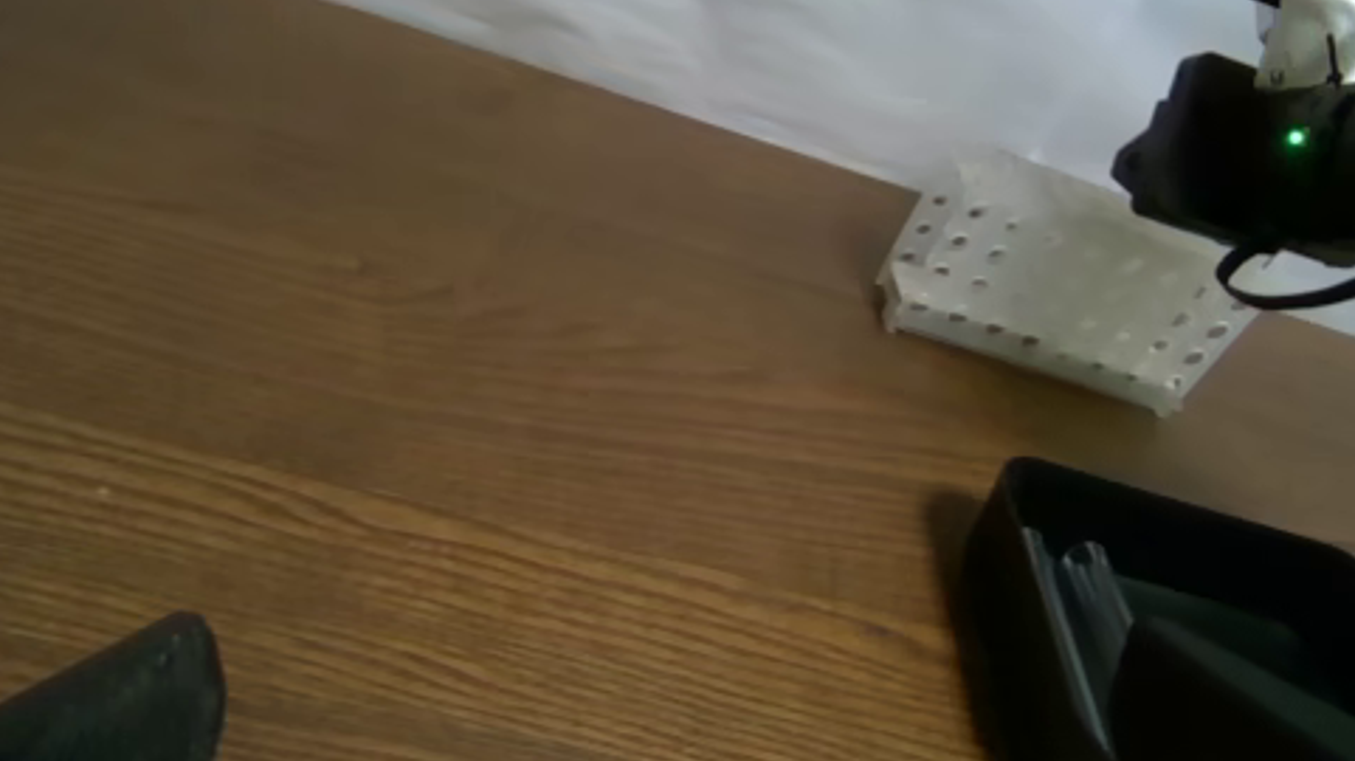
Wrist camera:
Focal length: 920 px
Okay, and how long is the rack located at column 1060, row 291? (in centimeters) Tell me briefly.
Around 18.5 cm, longest side.
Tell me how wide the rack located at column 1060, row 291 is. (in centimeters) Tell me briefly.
Around 10.4 cm across.
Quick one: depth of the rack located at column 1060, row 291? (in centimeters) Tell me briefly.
Roughly 47.1 cm.
